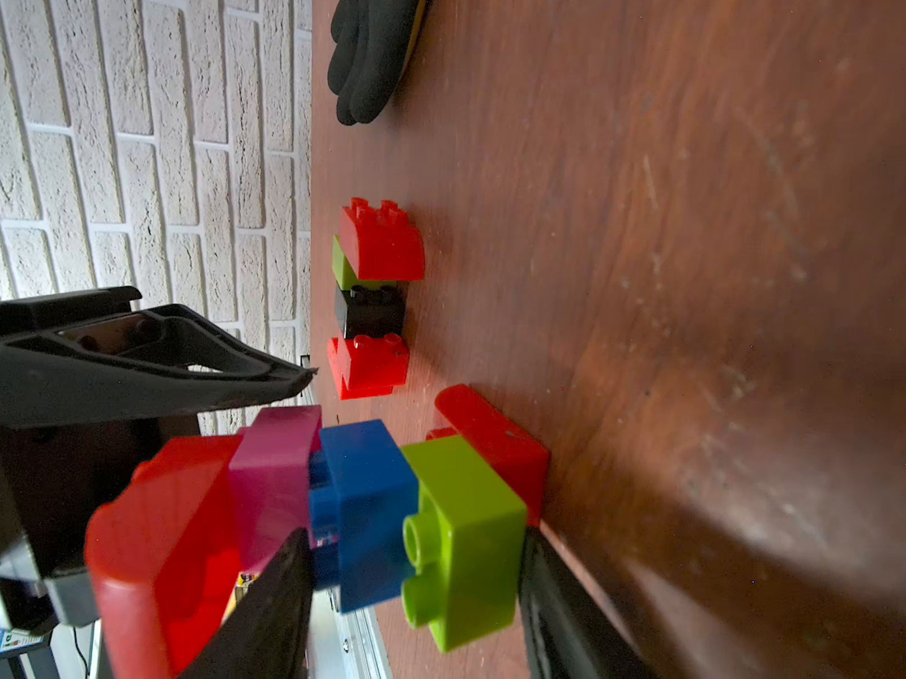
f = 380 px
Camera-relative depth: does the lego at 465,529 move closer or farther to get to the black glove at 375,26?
farther
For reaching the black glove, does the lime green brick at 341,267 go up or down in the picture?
up
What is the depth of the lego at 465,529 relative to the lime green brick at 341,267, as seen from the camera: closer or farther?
closer
